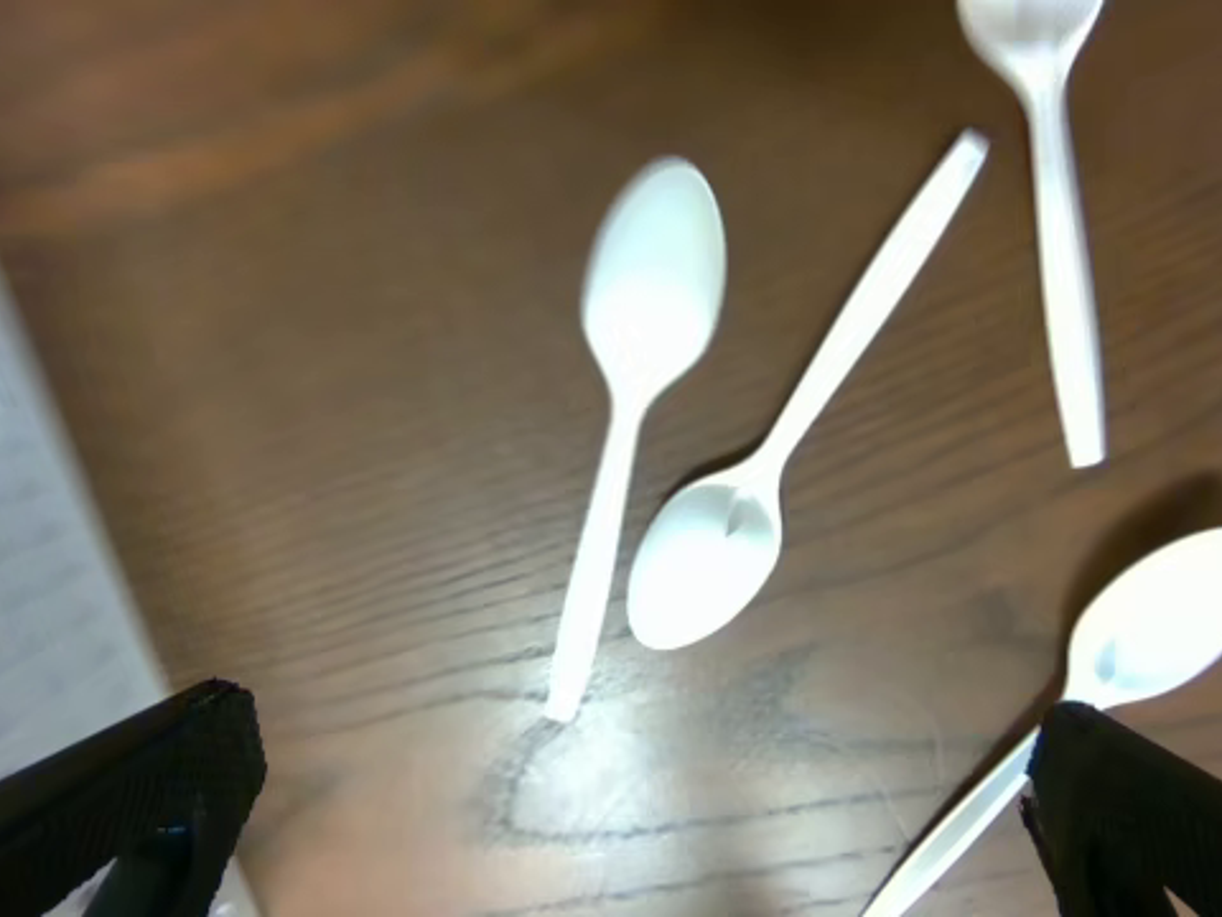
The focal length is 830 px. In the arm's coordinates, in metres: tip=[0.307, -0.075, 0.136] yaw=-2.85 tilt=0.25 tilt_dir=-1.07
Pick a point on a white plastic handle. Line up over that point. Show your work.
White plastic handle: at (910, 243)
Where the gripper would land: (668, 480)
Error right in the picture ≈ 0.064 m
Error up in the picture ≈ 0.068 m
Picture right, in the arm's axes = (cos(yaw), sin(yaw)) = (cos(-2.85), sin(-2.85)) = (-0.958, -0.287)
Picture up, in the arm's axes = (-sin(yaw), cos(yaw)) = (0.287, -0.958)
Move = error right × picture right + error up × picture up = 0.064 × (-0.958, -0.287) + 0.068 × (0.287, -0.958) = (-0.042, -0.084) m
Target = tip + move = (0.307, -0.075) + (-0.042, -0.084) = (0.265, -0.159) m
Distance to move = √((-0.042)² + (-0.084)²) = 0.094 m
Already lined up (within 0.02 m)? 0.094 ≥ 0.02, so no
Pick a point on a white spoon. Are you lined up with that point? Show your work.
White spoon: at (711, 546)
Where the gripper would land: (668, 480)
Error right in the picture ≈ 0.013 m
Error up in the picture ≈ -0.019 m
Picture right, in the arm's axes = (cos(yaw), sin(yaw)) = (cos(-2.85), sin(-2.85)) = (-0.958, -0.287)
Picture up, in the arm's axes = (-sin(yaw), cos(yaw)) = (0.287, -0.958)
Move = error right × picture right + error up × picture up = 0.013 × (-0.958, -0.287) + (-0.019) × (0.287, -0.958) = (-0.018, 0.014) m
Target = tip + move = (0.307, -0.075) + (-0.018, 0.014) = (0.289, -0.061) m
Distance to move = √((-0.018)² + 0.014²) = 0.023 m
Lined up (within 0.02 m)? 0.023 ≥ 0.02, so no
